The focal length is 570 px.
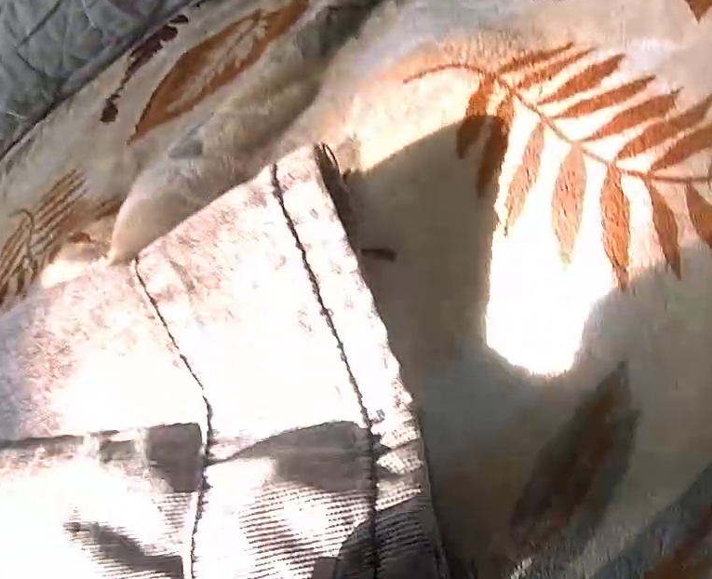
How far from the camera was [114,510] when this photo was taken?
0.142 metres

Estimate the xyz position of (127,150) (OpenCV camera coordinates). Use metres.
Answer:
(-0.159, -0.104, 0.374)

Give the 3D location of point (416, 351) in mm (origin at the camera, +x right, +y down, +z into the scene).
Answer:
(19, 19, 178)

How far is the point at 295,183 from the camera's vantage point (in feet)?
0.538

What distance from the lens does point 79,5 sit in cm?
44.5

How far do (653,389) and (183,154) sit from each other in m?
0.233

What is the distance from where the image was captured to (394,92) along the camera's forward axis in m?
0.266

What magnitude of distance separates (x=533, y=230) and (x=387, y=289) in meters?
0.054

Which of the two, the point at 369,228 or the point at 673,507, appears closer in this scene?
the point at 673,507

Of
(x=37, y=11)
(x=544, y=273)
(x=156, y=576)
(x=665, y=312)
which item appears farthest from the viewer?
(x=37, y=11)

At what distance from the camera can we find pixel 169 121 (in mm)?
373

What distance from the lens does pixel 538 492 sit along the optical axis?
0.142 metres

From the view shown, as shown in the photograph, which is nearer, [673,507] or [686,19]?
[673,507]

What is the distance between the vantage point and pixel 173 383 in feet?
0.558

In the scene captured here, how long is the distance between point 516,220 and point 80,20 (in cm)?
47.4

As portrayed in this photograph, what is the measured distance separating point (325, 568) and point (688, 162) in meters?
0.179

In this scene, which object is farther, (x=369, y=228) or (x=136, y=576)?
(x=369, y=228)

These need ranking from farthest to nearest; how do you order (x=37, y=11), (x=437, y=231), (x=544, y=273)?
(x=37, y=11)
(x=437, y=231)
(x=544, y=273)

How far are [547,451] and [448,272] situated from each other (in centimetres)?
7.0

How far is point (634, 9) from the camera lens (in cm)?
23.3

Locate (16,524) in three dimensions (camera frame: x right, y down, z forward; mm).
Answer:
(-112, 68, 150)

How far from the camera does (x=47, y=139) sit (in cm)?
48.2

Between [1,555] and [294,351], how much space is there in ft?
0.396
